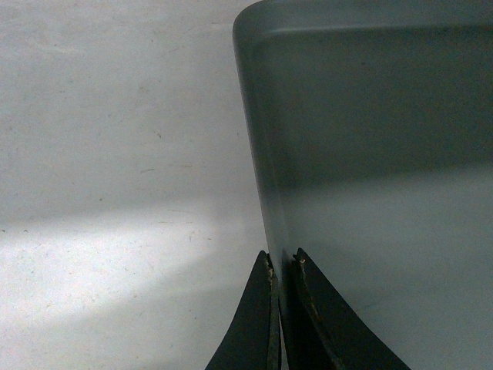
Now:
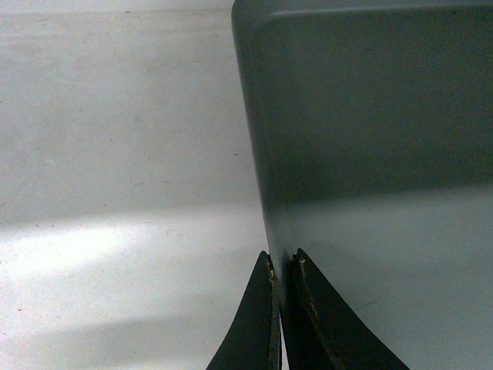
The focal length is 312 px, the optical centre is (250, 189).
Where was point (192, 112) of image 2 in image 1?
[214, 78]
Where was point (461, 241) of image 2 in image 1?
out of view
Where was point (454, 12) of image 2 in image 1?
out of view
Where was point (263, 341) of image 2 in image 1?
on the gripper
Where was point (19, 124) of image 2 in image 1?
out of view
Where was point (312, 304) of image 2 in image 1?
on the gripper
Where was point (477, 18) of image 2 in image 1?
out of view
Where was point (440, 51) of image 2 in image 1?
out of view
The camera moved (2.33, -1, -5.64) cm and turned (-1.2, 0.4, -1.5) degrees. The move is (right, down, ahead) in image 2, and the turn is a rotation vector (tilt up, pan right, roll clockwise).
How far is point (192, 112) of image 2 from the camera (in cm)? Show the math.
Match in image 1: (214, 78)
Lens distortion: small
Corrected for the turn = (214, 78) rotated by (1.2, -0.4, 1.5) degrees = (215, 70)
Shift in y = 70 - 112 = -42 px
Pixels from centre = 70 - 189 = -119 px
Depth = (focal length · move down - pixels from centre · move ahead) / shift = (312 · (-1) - (-119) · (-5.64)) / (-42) = (-312 - 671.16) / (-42) = -983.16 / (-42) = 23.4 cm
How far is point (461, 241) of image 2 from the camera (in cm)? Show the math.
Match in image 1: out of view, so can't triangulate
Depth by eye ≈ 11.0 cm
